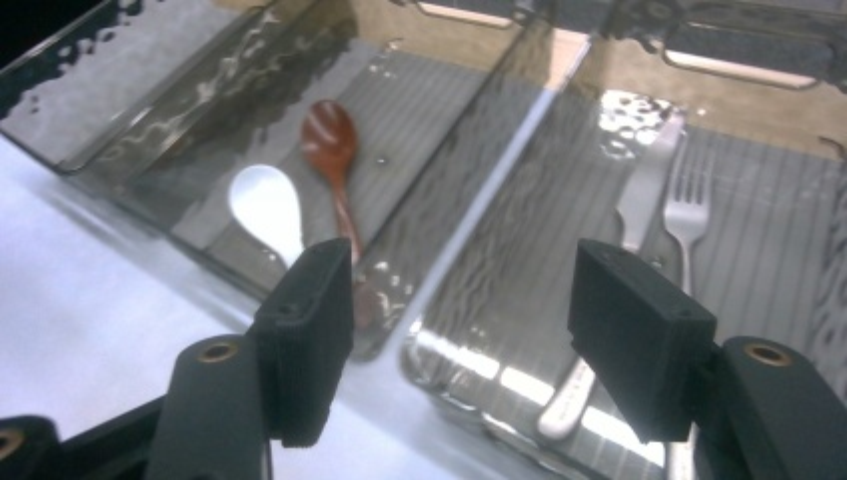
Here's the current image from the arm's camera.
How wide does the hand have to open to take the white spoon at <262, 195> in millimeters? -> 42 mm.
